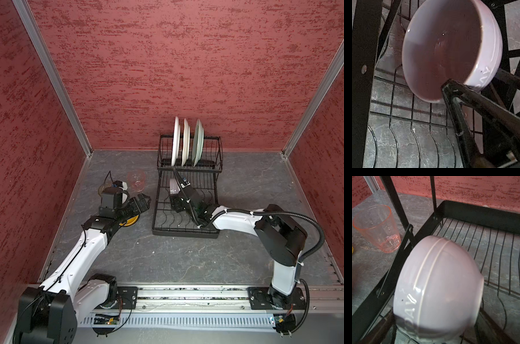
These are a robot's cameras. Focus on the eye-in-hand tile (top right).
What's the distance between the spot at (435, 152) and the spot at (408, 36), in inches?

6.6 in.

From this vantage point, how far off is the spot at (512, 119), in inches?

7.5 in.

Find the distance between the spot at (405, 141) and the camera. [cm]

30.9 cm.

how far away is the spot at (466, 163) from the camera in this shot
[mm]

207 mm.

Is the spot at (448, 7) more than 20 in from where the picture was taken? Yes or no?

No.

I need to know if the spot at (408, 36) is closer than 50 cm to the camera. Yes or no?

Yes.

